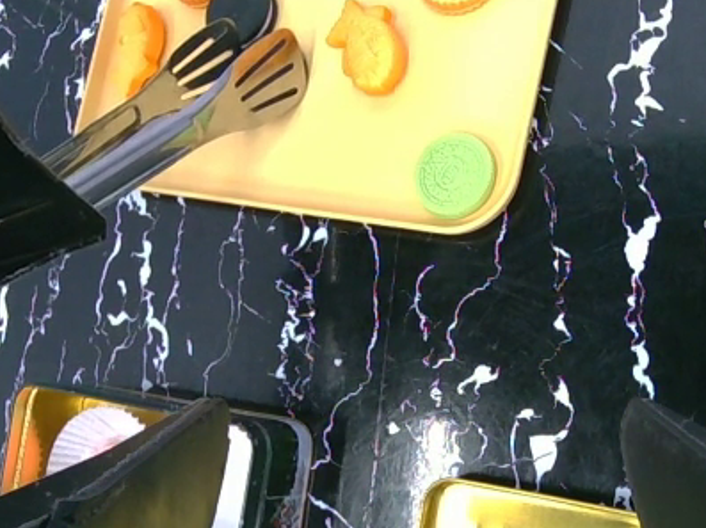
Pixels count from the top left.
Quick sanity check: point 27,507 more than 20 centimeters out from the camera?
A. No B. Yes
A. No
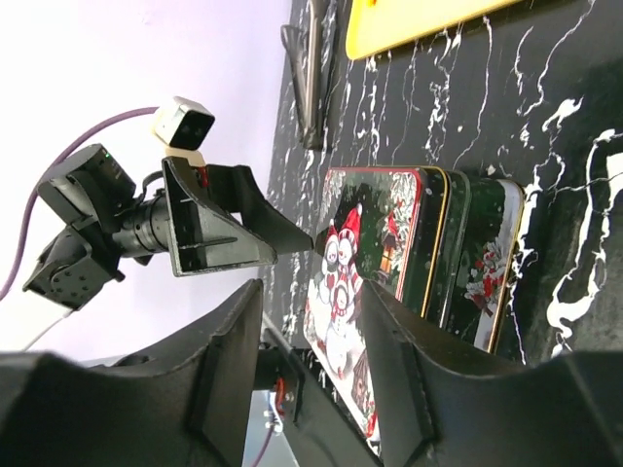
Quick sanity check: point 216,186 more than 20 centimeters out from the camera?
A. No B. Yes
B. Yes
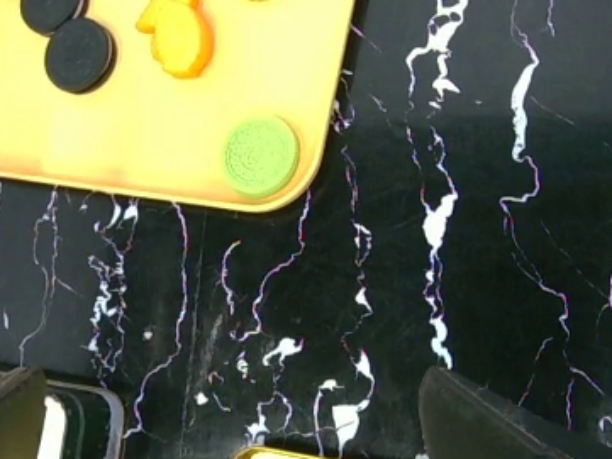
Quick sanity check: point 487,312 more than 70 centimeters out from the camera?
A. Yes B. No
B. No
